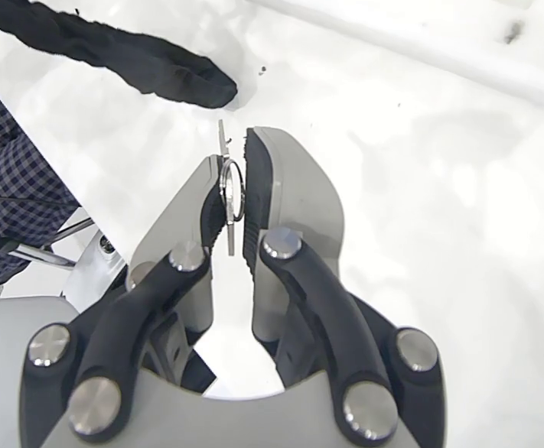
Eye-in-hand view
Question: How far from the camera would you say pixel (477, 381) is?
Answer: roughly 32.4 centimeters

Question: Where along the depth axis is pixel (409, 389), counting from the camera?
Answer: roughly 7.4 centimeters

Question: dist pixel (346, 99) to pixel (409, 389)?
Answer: roughly 29.1 centimeters

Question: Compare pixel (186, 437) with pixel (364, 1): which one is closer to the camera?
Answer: pixel (186, 437)

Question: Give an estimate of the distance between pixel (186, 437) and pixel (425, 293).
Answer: roughly 30.4 centimeters

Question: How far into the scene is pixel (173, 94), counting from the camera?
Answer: roughly 27.0 centimeters

